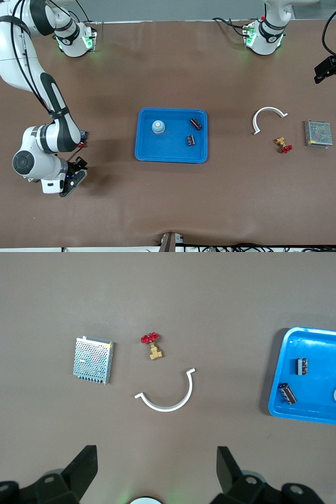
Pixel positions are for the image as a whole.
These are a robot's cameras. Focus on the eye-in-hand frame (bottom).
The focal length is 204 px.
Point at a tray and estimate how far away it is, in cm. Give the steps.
Location: (278, 383)
Edge pixels: (301, 420), (311, 328)
Size in pixels = √((311 − 301)² + (420 − 328)²) = 93 px
Real size ≈ 26.6 cm
Distance = focal length × real size / size in pixels = 204 × 26.6 / 93 = 58.3 cm
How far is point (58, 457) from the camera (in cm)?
69.7
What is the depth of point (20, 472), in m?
0.714
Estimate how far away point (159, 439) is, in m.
0.666
